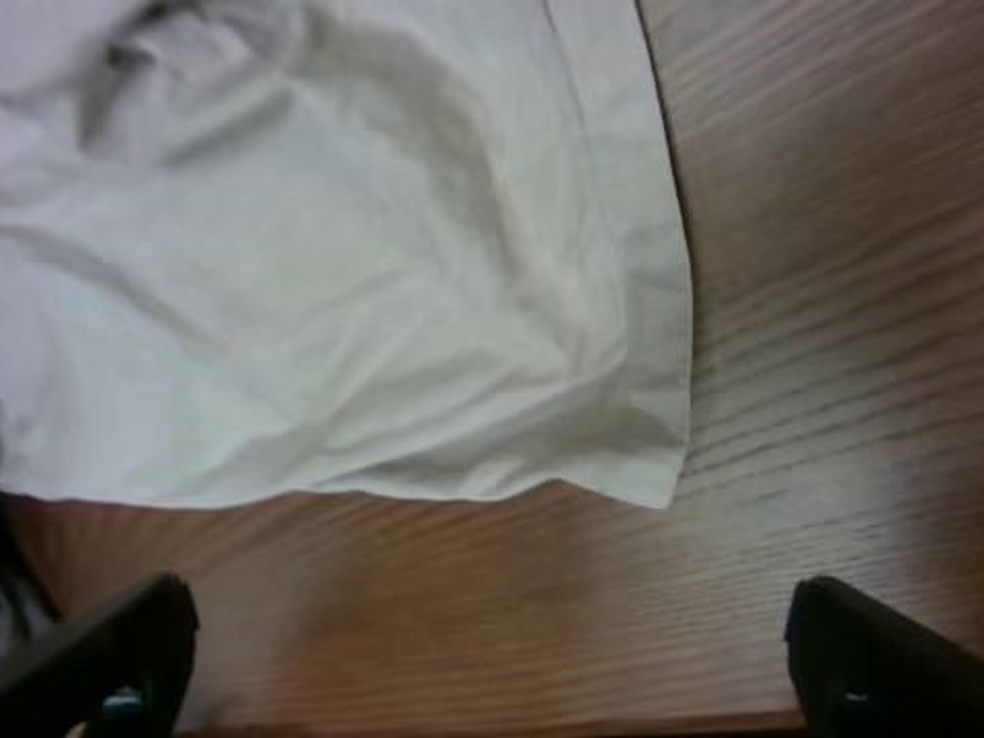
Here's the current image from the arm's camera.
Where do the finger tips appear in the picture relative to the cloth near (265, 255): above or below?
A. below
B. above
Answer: A. below
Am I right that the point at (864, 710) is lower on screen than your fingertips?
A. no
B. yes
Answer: B. yes
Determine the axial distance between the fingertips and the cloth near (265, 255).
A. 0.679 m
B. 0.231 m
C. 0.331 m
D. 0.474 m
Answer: B. 0.231 m
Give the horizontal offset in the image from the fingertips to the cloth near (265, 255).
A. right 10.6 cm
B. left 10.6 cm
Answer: B. left 10.6 cm
